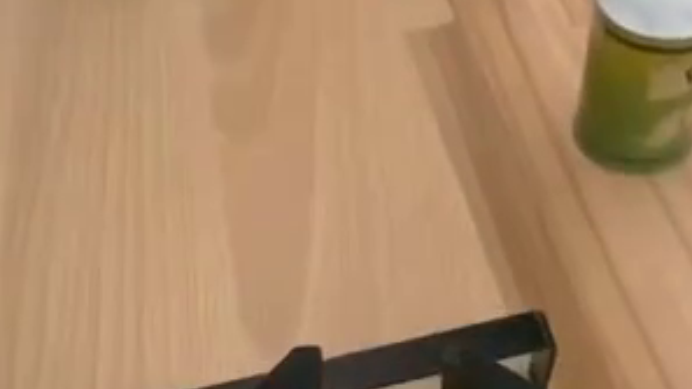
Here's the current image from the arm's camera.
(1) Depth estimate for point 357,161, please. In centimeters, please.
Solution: Roughly 27.1 cm
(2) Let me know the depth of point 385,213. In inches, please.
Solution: Roughly 10.1 in
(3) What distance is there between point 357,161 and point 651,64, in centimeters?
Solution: Roughly 18.0 cm
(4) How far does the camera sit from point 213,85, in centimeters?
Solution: Roughly 30.1 cm
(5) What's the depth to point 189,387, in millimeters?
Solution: Roughly 226 mm
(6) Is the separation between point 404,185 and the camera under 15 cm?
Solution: No
